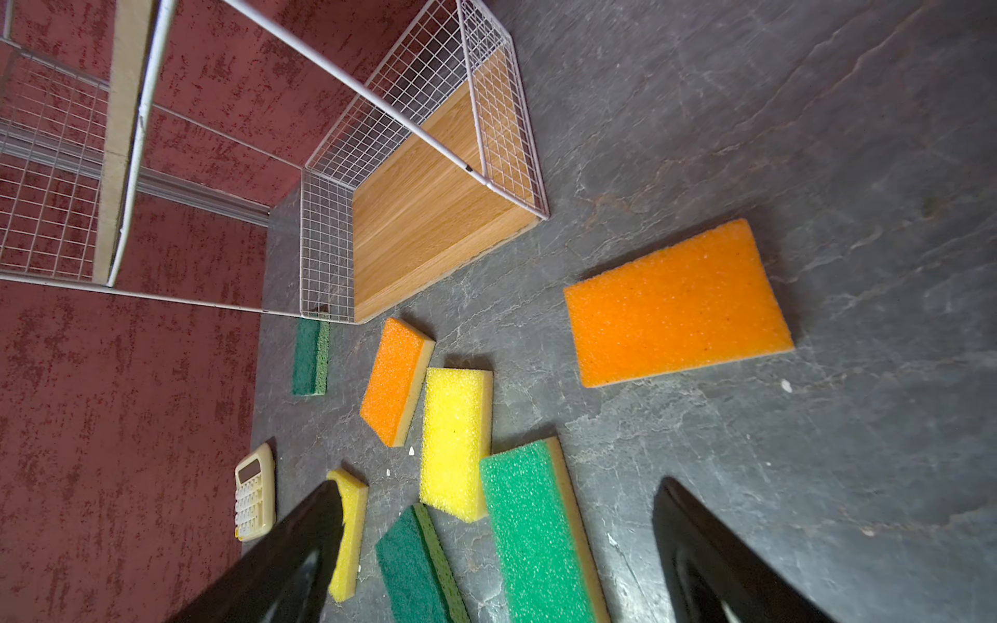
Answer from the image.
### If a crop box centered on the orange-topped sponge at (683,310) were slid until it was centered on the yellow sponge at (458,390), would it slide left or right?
Left

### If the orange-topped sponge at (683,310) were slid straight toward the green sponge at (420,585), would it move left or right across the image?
Left

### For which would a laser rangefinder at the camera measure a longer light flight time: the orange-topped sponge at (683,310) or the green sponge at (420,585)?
The green sponge

